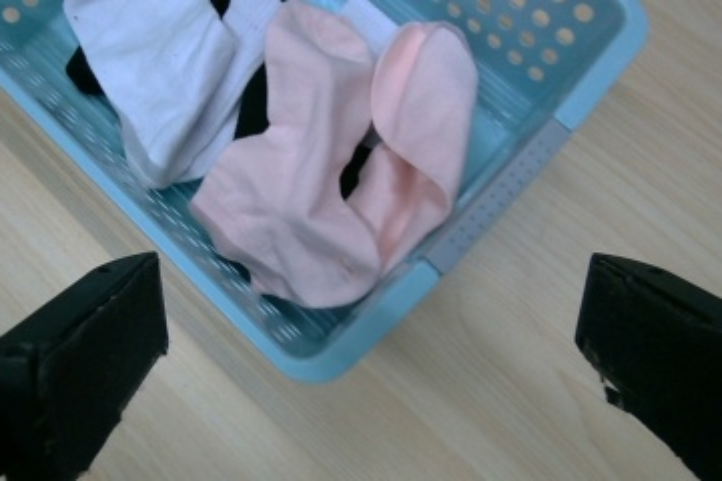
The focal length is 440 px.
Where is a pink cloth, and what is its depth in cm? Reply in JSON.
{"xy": [315, 245], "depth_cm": 19.8}
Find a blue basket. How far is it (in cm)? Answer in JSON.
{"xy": [556, 47], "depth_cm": 21.9}
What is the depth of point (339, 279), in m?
0.203
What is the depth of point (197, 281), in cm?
16.6
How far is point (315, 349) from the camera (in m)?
0.178
